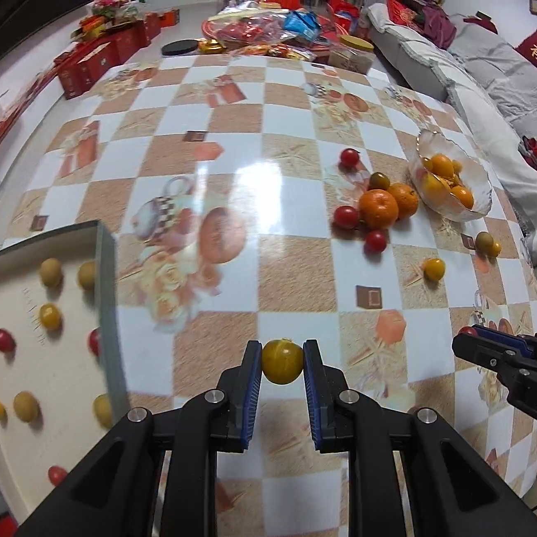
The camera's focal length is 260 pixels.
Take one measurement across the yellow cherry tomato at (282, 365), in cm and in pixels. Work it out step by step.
Actual span ~ 2.2 cm
Edge pixels: (282, 338), (282, 385)
Apparent span = 385 - 338 = 47 px
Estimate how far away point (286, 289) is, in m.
0.201
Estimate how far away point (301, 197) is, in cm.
23.0
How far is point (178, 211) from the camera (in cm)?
20.7
